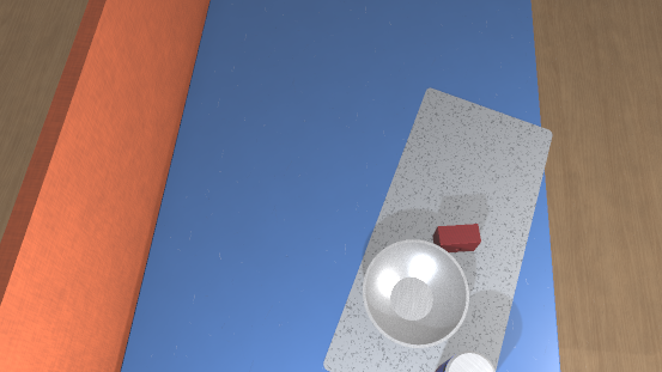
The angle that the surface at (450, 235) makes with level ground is 0 degrees.
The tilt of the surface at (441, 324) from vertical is 47 degrees.
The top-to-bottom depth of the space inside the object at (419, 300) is 0.047 m.
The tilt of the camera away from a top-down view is 23 degrees.
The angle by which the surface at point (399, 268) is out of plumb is 54 degrees.
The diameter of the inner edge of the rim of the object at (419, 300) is 0.158 m.
